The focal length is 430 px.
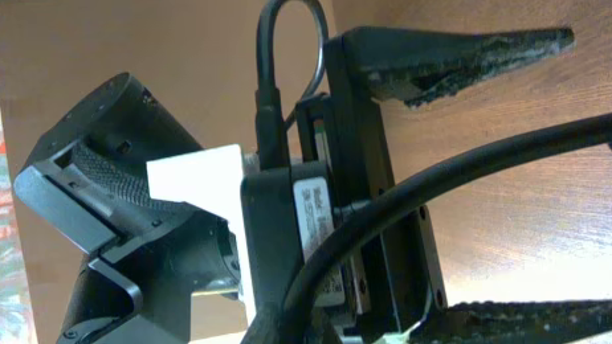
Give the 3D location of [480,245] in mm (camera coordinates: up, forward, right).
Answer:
(-89, 525, 211)

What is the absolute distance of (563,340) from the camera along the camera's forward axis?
140mm

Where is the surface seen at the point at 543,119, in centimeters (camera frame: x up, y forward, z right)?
(4.6, 38.0, 20.9)

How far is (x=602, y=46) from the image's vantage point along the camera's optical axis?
12.12 inches

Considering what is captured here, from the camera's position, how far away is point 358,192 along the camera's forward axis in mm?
161

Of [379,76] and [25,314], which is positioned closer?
[379,76]

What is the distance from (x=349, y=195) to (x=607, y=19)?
0.264m

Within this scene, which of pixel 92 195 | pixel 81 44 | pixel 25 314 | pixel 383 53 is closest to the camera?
pixel 383 53

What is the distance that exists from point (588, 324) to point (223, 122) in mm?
870

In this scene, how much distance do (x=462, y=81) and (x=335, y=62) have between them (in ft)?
0.194

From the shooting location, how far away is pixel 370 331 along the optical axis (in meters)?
0.162

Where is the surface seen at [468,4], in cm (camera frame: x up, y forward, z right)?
(18.1, 46.3, 17.5)

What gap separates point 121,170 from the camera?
18.0 cm

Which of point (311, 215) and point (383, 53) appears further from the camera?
point (383, 53)

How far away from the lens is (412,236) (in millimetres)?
186

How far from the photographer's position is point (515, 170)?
433 millimetres

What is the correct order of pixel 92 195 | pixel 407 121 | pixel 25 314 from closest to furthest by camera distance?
pixel 92 195 < pixel 407 121 < pixel 25 314

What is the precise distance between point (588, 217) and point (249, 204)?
34.2 centimetres

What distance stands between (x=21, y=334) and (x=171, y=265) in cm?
267.4

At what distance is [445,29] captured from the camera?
20.28 inches

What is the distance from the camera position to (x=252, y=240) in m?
0.107

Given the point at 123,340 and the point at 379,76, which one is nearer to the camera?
the point at 379,76

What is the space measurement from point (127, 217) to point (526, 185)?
0.373m
